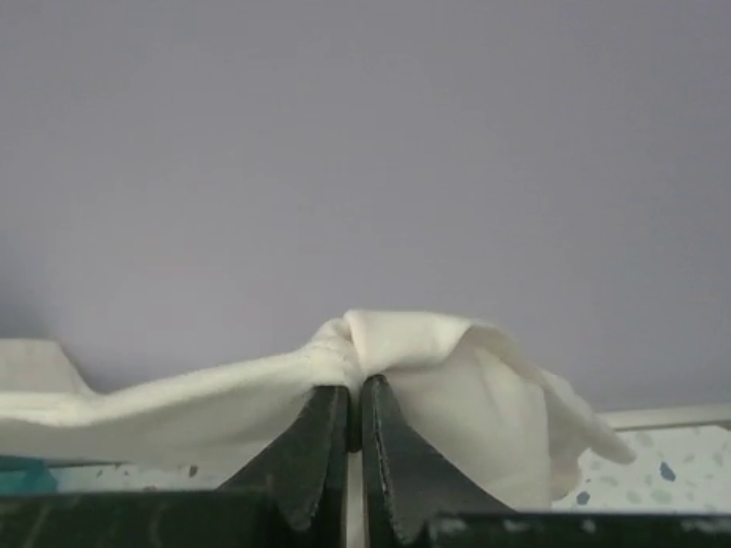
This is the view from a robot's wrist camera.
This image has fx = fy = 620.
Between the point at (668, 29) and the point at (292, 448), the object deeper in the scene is the point at (668, 29).
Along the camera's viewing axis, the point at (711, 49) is 40.0 cm out.
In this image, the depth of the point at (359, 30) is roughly 40.6 cm.
